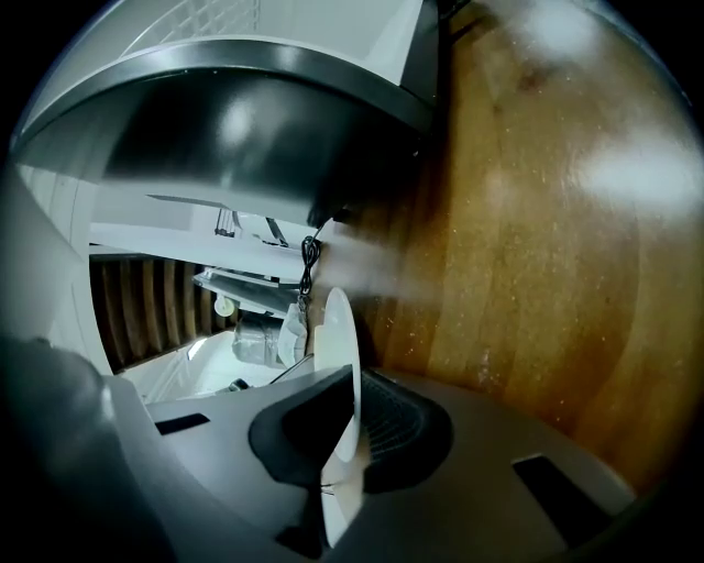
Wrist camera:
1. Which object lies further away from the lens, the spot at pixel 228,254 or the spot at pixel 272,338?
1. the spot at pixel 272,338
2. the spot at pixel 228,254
1.
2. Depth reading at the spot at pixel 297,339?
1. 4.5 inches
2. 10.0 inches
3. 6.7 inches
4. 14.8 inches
4.
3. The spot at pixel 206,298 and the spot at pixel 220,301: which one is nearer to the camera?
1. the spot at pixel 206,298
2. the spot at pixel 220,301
2.
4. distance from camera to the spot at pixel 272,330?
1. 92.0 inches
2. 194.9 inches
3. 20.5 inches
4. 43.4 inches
1.
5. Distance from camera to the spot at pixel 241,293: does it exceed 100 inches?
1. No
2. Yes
1.
